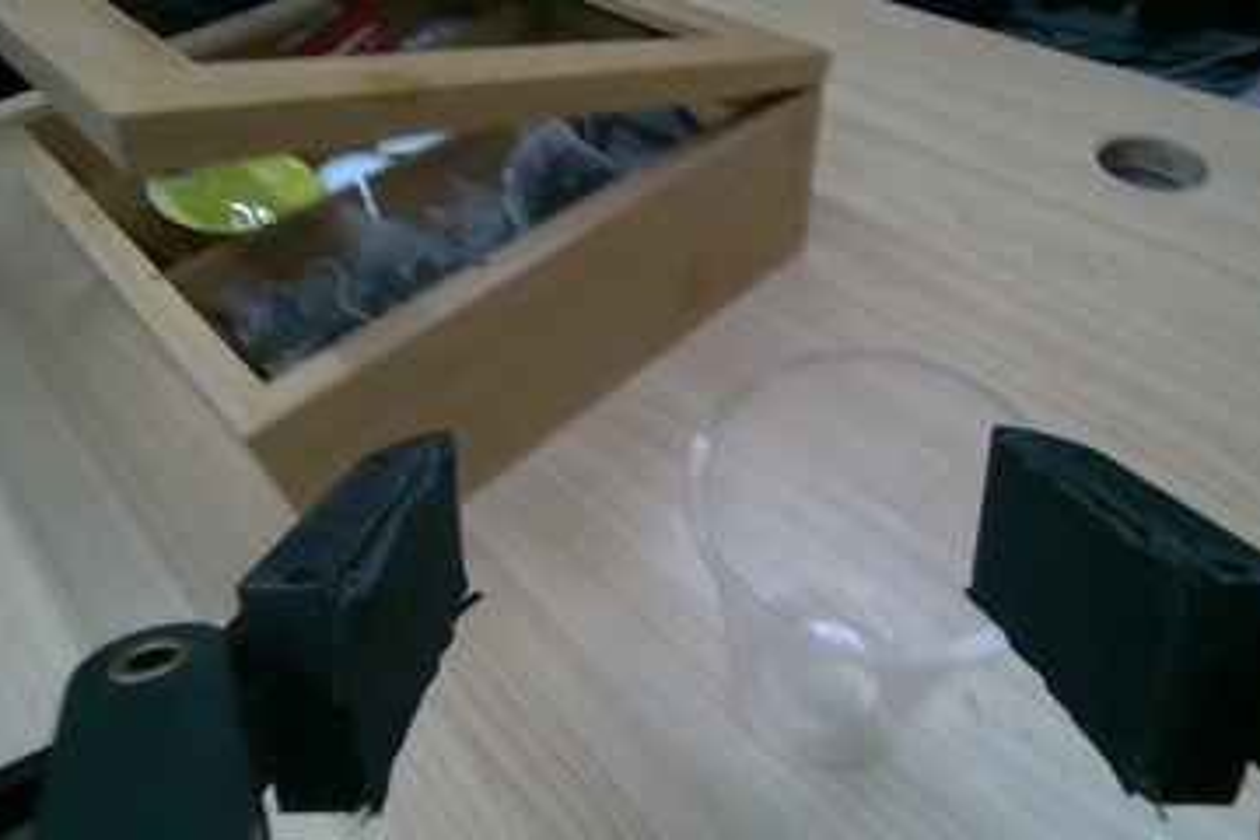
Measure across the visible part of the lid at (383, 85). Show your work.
Physical span ≈ 22.5 cm
Opposite edges: (36, 85), (806, 85)
Apparent span = 806 − 36 = 770 px
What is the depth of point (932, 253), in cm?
33.0
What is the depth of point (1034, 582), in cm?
8.6
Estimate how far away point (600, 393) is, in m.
0.282
